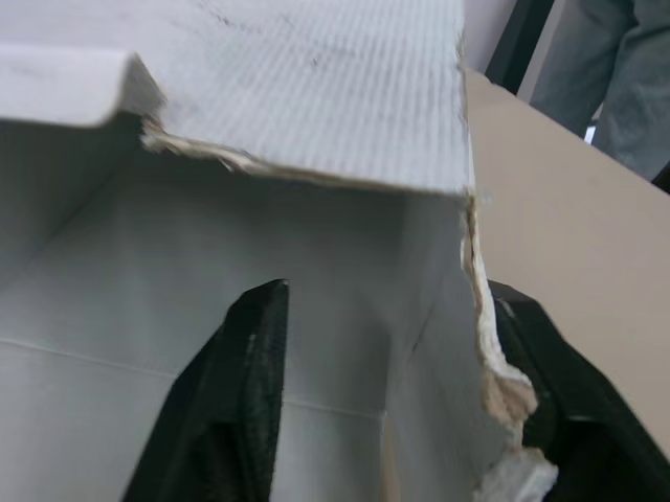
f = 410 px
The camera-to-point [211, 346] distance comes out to 0.070m.
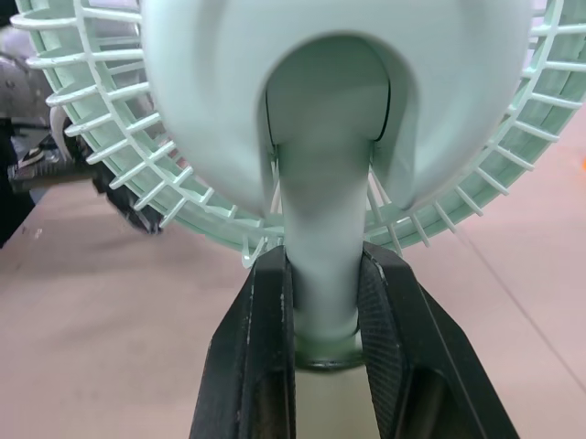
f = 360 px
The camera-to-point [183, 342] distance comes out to 0.213m.
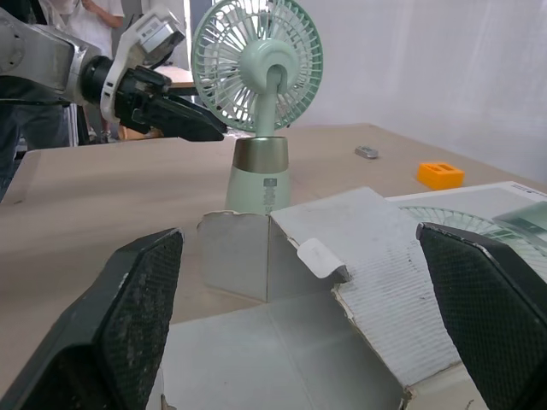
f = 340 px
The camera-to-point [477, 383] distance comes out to 0.074m.
